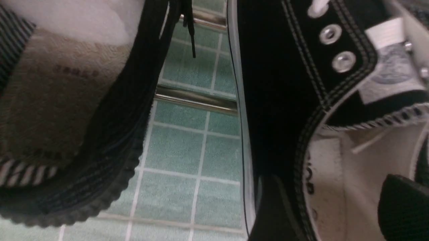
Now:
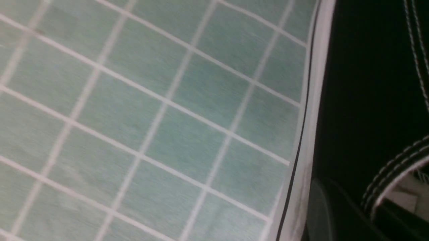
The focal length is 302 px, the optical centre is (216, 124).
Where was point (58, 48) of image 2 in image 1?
out of view
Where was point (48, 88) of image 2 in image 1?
out of view
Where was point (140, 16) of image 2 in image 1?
out of view
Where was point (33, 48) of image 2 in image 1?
out of view
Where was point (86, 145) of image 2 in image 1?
out of view
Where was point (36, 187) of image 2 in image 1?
out of view
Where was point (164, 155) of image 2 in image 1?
out of view
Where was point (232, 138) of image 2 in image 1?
out of view
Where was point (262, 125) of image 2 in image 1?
out of view
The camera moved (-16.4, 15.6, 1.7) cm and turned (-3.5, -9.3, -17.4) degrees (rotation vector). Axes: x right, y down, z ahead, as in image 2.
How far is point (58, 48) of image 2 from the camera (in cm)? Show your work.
Same point in image 1: out of view, so can't triangulate
Depth by eye ~ 19.8 cm
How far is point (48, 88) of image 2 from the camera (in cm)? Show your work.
Same point in image 1: out of view, so can't triangulate
Depth by eye ~ 19.6 cm
